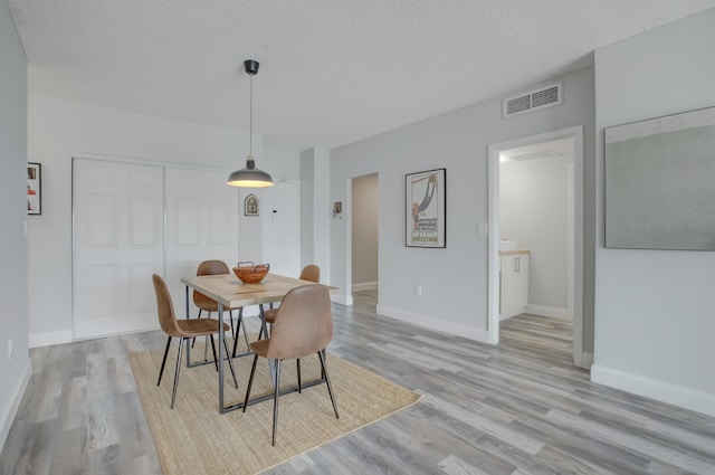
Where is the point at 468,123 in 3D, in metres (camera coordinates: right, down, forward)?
(1.23, -1.26, 3.87)

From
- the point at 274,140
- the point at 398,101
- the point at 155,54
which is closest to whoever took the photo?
the point at 155,54

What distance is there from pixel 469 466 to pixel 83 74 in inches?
165

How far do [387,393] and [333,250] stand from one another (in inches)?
140

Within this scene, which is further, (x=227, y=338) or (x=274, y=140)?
(x=274, y=140)

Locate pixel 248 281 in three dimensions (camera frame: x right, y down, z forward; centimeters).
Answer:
(-86, 35, 278)

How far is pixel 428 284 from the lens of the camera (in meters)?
4.32

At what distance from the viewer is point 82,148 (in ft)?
12.6

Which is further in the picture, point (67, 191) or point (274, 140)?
point (274, 140)

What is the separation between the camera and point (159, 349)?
351cm

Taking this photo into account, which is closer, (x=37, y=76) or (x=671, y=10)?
(x=671, y=10)

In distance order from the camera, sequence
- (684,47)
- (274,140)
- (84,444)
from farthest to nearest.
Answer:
(274,140)
(684,47)
(84,444)

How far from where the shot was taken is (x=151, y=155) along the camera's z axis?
4258mm

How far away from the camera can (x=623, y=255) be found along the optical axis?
2.59 meters

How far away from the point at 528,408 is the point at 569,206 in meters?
3.36

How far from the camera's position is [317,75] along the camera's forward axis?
313 cm

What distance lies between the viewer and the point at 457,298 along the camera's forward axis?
399 cm

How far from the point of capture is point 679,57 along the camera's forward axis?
2354 millimetres

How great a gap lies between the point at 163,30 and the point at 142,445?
261cm

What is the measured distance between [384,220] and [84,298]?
367 cm

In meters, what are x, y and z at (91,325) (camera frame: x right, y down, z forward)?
(-2.94, 0.97, 3.88)

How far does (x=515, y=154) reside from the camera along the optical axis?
4902mm

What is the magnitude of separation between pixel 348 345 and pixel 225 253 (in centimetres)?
227
